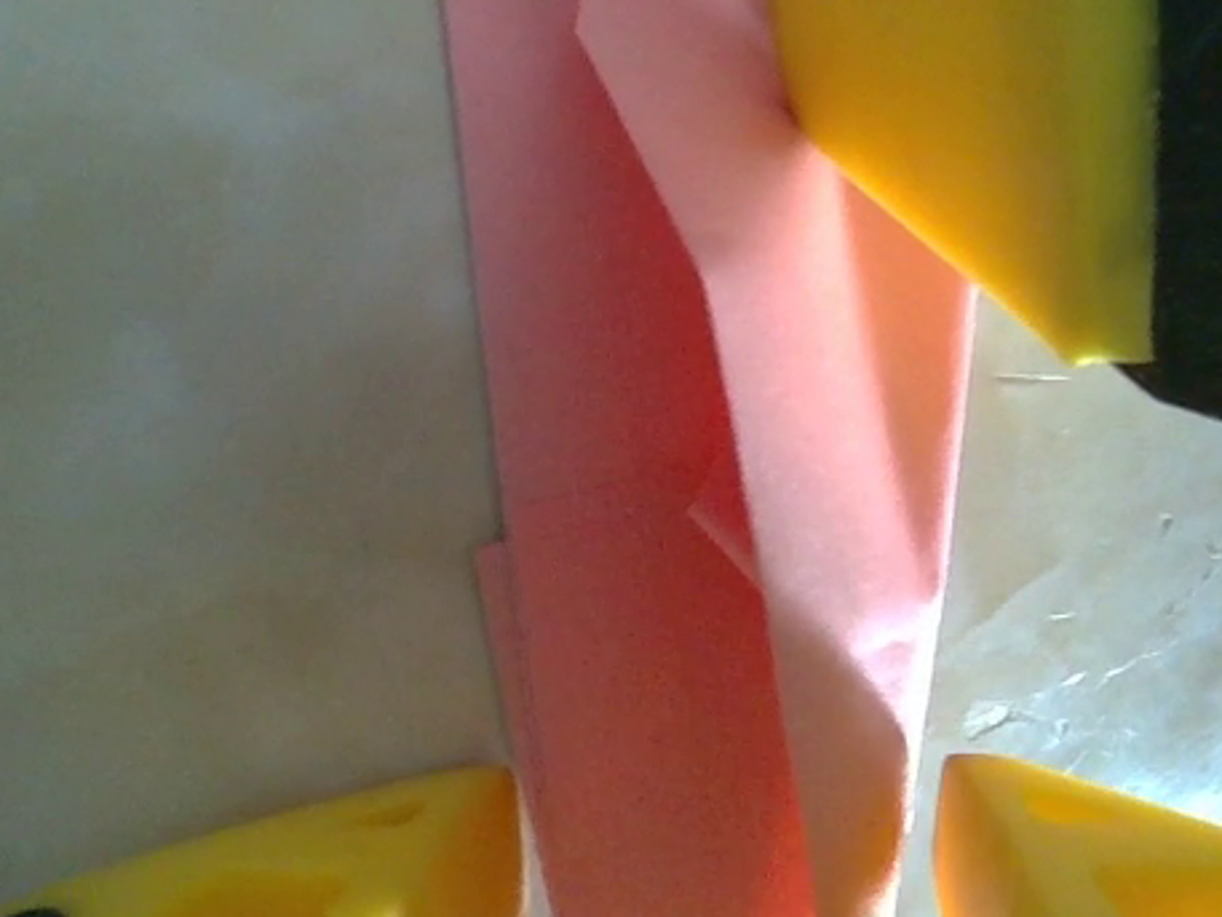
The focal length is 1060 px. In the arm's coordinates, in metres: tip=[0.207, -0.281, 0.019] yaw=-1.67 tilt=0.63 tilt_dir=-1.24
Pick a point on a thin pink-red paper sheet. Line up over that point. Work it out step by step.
Thin pink-red paper sheet: at (653, 576)
Where the gripper would land: (682, 772)
Offset right in the picture ≈ -0.003 m
Offset up in the picture ≈ 0.020 m
Picture right, in the arm's axes = (cos(yaw), sin(yaw)) = (cos(-1.67), sin(-1.67)) = (-0.099, -0.995)
Picture up, in the arm's axes = (-sin(yaw), cos(yaw)) = (0.995, -0.099)
Move = offset right × picture right + offset up × picture up = -0.003 × (-0.099, -0.995) + 0.020 × (0.995, -0.099) = (0.020, 0.001) m
Target = tip + move = (0.207, -0.281) + (0.020, 0.001) = (0.227, -0.280) m
Distance to move = √(0.020² + 0.001²) = 0.02002 m
Lined up to begin with (within 0.02 m)? 0.02002 ≥ 0.02, so no
